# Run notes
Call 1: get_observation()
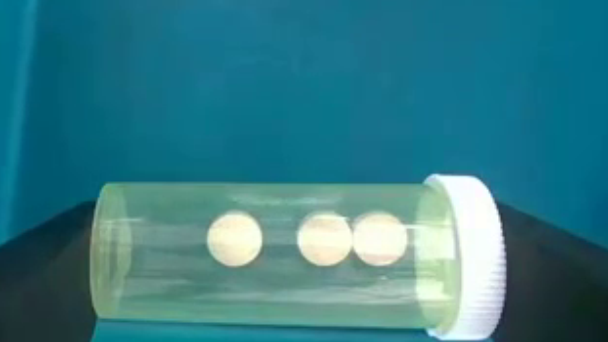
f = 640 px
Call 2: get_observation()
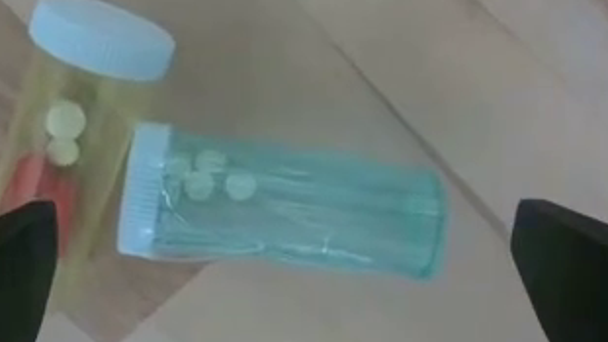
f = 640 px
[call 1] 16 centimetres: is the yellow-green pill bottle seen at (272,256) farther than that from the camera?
No
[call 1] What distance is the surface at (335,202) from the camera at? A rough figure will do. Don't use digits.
Ten centimetres
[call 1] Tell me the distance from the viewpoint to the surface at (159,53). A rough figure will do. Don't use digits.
Fourteen centimetres
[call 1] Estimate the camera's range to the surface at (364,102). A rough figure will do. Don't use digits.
Sixteen centimetres
